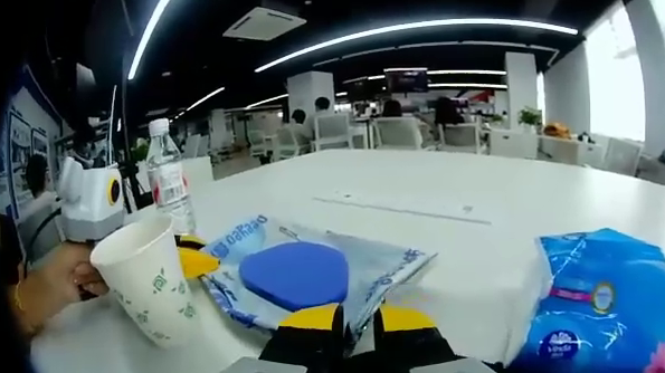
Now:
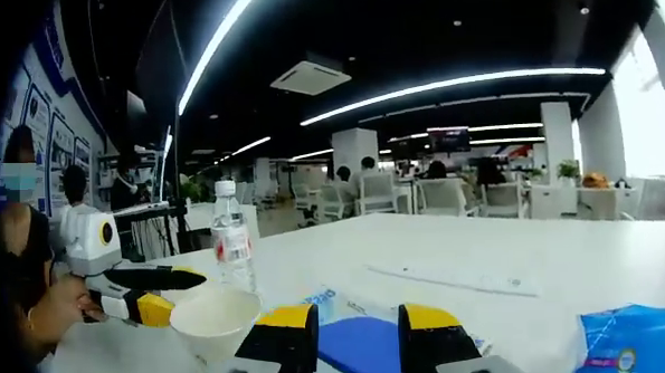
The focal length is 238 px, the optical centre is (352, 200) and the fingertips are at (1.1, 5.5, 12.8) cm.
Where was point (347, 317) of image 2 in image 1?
[277, 244]
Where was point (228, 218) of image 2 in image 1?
[161, 156]
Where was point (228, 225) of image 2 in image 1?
[162, 163]
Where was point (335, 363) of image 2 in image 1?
[263, 293]
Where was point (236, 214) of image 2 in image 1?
[169, 152]
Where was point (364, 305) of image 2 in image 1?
[298, 230]
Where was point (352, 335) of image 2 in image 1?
[281, 261]
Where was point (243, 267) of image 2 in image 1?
[179, 206]
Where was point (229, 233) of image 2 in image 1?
[163, 172]
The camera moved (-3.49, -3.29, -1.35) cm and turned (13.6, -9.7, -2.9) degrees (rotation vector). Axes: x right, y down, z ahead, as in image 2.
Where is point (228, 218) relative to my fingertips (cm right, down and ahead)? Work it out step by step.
Same point in image 1: (161, 156)
Lens distortion: too large to triangulate
Depth by eye ≈ 31.1 cm
Right of the camera ≈ -18.0 cm
Down from the camera ≈ 2.6 cm
From the fingertips = (right, down, depth) - fingertips = (-18.0, 2.6, 31.1) - (1.1, 5.5, 12.8) = (-19.1, -2.9, 18.3) cm
Would closing now pinch that exact spot? no
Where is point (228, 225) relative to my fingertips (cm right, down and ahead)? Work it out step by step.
Same point in image 1: (162, 163)
Lens distortion: too large to triangulate
Depth by eye ≈ 30.9 cm
Right of the camera ≈ -17.9 cm
Down from the camera ≈ 3.5 cm
From the fingertips = (right, down, depth) - fingertips = (-17.9, 3.5, 30.9) - (1.1, 5.5, 12.8) = (-19.0, -2.0, 18.1) cm
Would closing now pinch that exact spot? no
